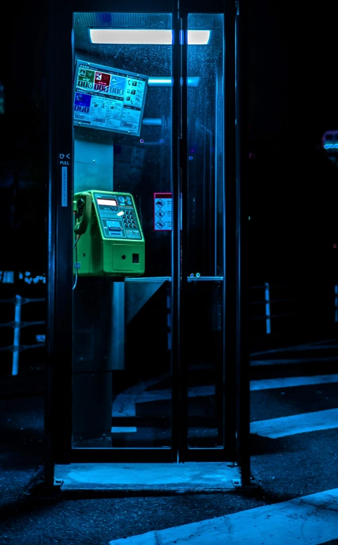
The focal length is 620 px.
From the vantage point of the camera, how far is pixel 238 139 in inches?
152

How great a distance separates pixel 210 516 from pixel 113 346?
1.73m

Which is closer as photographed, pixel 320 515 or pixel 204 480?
pixel 320 515

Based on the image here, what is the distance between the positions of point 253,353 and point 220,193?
5792 mm

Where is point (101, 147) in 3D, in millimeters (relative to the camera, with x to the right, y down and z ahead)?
(-521, -969, 4828)

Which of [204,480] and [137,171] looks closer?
[204,480]

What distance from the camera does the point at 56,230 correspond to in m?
3.86

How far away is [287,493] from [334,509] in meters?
0.35

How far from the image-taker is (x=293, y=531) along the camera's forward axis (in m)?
3.09

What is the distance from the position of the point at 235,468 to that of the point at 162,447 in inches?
20.2

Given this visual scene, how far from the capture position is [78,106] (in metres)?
4.54

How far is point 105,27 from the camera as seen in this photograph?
4535mm

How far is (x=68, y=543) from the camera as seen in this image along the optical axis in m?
2.98

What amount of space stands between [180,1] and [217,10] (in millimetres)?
243

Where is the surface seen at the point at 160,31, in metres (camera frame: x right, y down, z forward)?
(-0.06, -1.80, 4.66)

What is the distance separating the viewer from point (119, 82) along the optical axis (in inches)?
186

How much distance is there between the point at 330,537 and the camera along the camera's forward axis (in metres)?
3.00

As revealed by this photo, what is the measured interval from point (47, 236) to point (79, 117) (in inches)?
45.7

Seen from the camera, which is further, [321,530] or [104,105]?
[104,105]

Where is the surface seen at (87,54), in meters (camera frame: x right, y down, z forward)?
(-0.63, -1.69, 4.81)

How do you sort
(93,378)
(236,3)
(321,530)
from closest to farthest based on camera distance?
(321,530) → (236,3) → (93,378)

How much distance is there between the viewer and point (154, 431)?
17.4 feet

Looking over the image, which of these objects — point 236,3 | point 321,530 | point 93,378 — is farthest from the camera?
point 93,378
